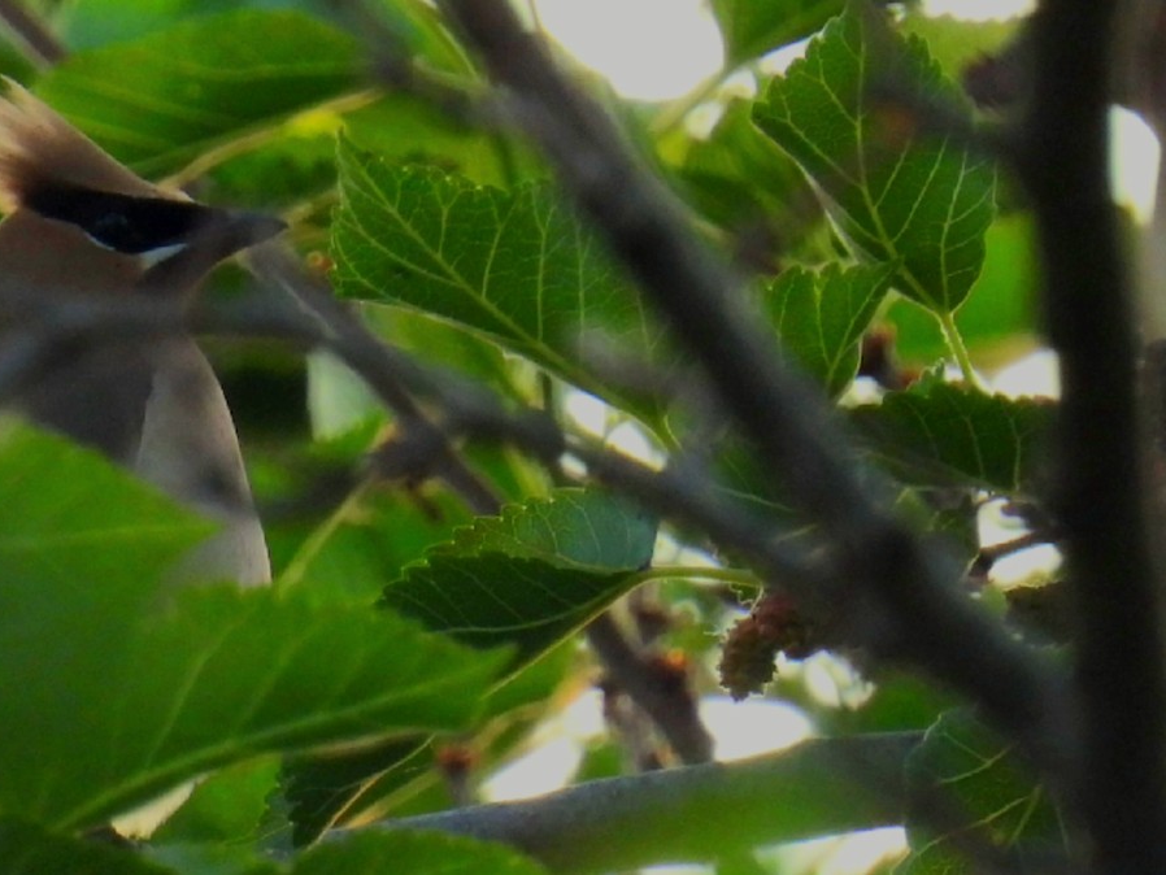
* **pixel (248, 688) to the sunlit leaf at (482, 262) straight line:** 126 millimeters
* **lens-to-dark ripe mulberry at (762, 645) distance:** 537 millimeters
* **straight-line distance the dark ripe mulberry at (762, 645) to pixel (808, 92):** 76 millimeters
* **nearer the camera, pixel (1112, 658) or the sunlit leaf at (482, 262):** pixel (1112, 658)
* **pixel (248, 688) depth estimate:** 414 millimeters
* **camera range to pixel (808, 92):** 519 millimeters
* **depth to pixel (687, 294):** 329 millimeters
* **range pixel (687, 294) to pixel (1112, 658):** 48 millimeters
